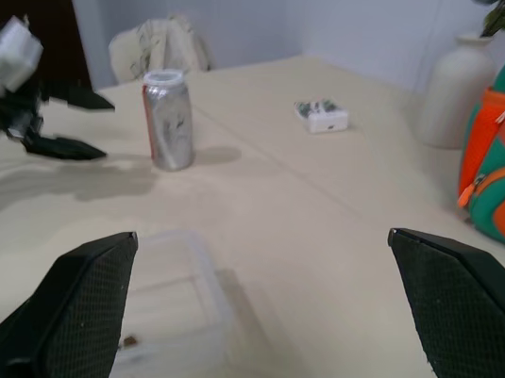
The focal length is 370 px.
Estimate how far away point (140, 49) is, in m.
1.34
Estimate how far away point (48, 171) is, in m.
0.46
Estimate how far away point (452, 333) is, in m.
0.07
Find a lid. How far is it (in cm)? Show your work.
Position in the image: (169, 77)
Edge pixels: (143, 78), (183, 78)
Size in pixels = 183 − 143 = 40 px
True size ≈ 4.4 cm
Distance from the camera = focal length × true size ÷ size in pixels = 370 × 4.4 ÷ 40 = 40.7 cm
